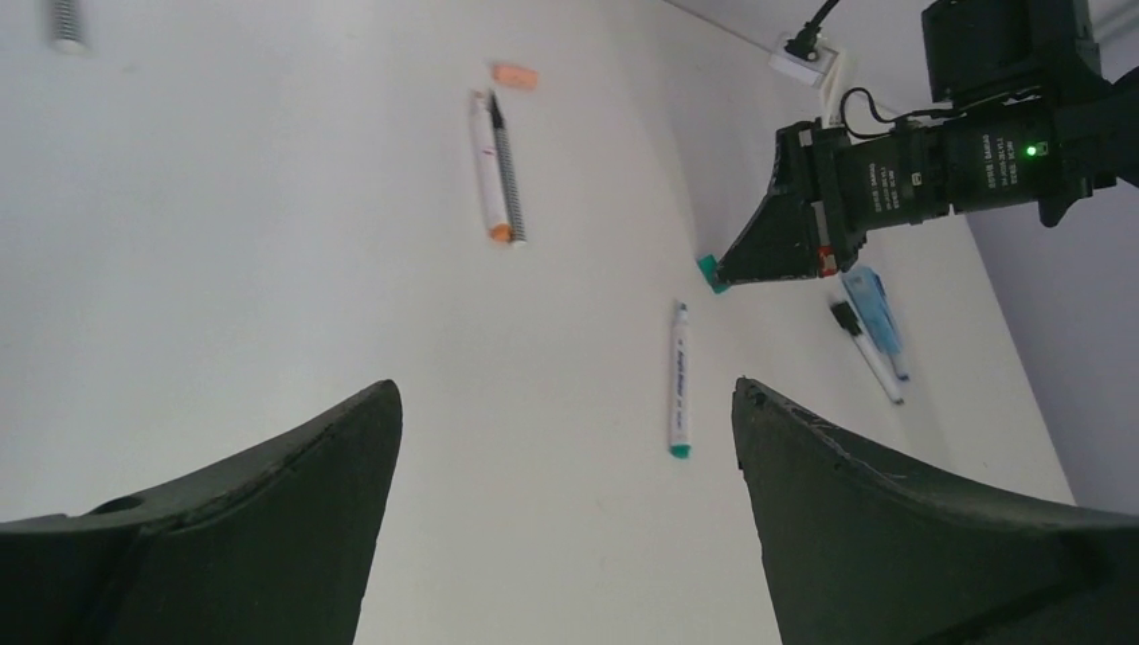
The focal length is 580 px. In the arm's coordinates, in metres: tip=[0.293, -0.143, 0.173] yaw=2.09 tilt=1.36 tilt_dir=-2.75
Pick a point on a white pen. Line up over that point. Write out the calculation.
White pen: at (840, 308)
Going straight down, the gripper lands at: (400, 490)
Error right in the picture ≈ 0.363 m
Error up in the picture ≈ 0.182 m
Picture right, in the arm's axes = (cos(yaw), sin(yaw)) = (cos(2.09), sin(2.09)) = (-0.496, 0.868)
Picture up, in the arm's axes = (-sin(yaw), cos(yaw)) = (-0.868, -0.496)
Move = error right · picture right + error up · picture up = 0.363 · (-0.496, 0.868) + 0.182 · (-0.868, -0.496) = (-0.338, 0.225) m
New position = tip + move = (0.293, -0.143) + (-0.338, 0.225) = (-0.045, 0.082) m
Length of the move = √((-0.338)² + 0.225²) = 0.406 m
Lined up before the move (within 0.02 m)? 0.406 ≥ 0.02, so no
